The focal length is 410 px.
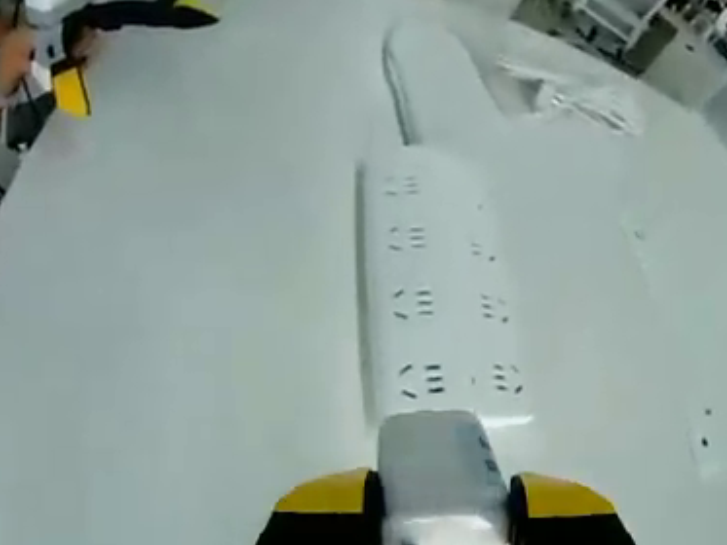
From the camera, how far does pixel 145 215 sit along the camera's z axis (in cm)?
25.8

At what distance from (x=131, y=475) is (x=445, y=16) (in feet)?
2.182

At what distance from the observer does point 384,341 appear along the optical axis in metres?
0.230

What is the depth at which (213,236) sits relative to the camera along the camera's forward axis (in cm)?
26.2

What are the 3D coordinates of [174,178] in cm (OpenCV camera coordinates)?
(-14.3, -7.0, 27.8)

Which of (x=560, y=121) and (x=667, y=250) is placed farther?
(x=560, y=121)

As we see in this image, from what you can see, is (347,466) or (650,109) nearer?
(347,466)

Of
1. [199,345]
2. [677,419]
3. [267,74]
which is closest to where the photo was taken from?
[199,345]

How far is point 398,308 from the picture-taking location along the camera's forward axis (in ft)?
0.774

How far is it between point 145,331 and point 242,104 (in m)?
0.214

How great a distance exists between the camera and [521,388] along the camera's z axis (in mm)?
223

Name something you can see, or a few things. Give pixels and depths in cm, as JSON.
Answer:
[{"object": "power strip", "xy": [441, 290], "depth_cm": 24.2}, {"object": "desk", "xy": [158, 359], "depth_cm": 21.4}]

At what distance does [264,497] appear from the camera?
0.625 ft

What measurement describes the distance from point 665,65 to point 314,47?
284.1 centimetres

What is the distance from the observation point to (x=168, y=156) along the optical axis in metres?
0.287

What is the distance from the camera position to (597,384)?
26.8cm

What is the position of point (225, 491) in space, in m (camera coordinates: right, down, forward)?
(-0.079, 0.112, 0.187)

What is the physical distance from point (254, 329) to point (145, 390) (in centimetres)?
7.6
